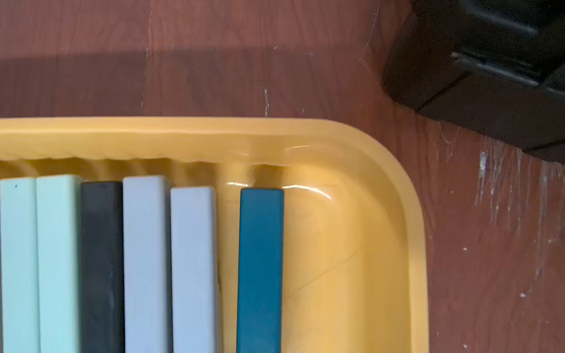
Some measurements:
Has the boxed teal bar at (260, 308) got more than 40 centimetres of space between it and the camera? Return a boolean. false
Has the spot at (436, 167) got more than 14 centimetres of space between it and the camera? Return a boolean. true
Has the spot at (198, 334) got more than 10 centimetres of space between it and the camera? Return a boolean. true
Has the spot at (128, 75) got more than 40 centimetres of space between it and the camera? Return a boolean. false
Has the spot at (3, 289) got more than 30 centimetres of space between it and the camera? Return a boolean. false
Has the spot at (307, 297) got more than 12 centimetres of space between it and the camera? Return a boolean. true
